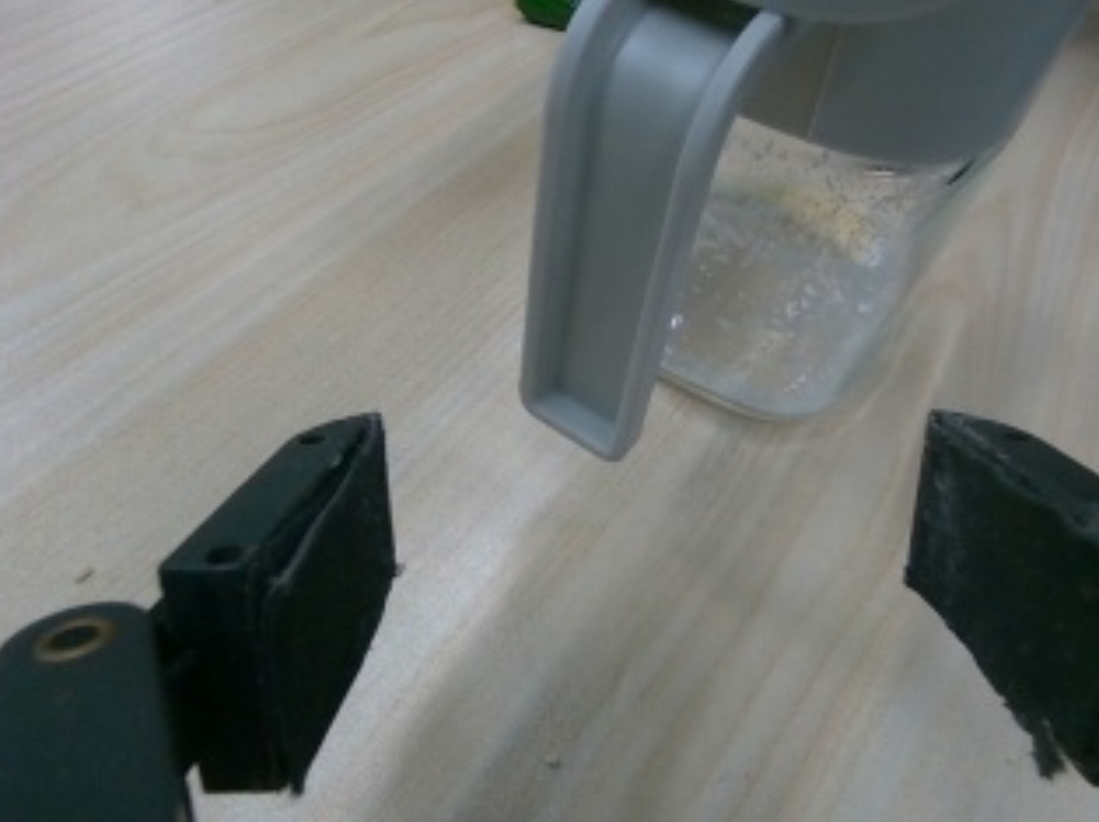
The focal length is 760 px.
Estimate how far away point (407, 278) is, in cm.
18.4
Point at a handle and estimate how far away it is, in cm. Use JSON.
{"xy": [670, 47], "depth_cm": 9.0}
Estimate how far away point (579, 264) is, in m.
0.110
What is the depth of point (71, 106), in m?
0.211
